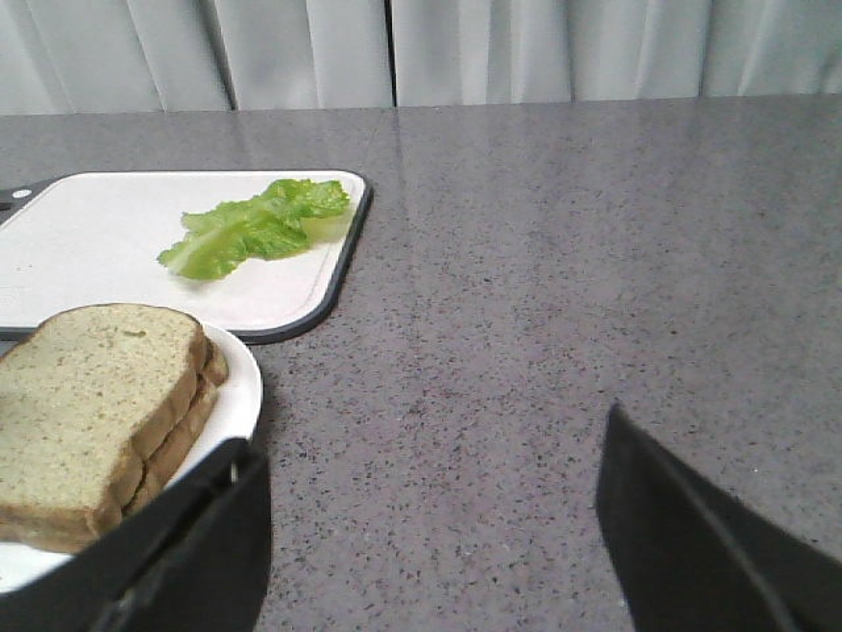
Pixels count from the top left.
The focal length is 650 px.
Please estimate how far the bread @ (98,387) lies ahead of the gripper tips along its pointing axis.
Answer:
roughly 7.6 in
Is the plate @ (234,414) on the gripper's right or left side?
Answer:
left
quick check: the lettuce left or right of the tool tip
Answer:
left
Where does the bread @ (98,387) sit laterally compared with the fingertips?
Answer:
6.5 in to the left
What's the forward offset of the plate @ (234,414) from the fingertips along the tool axis?
Answer:
roughly 8.2 in
how much further does the gripper need to advance to be level with the lettuce
Answer:
roughly 14.9 in
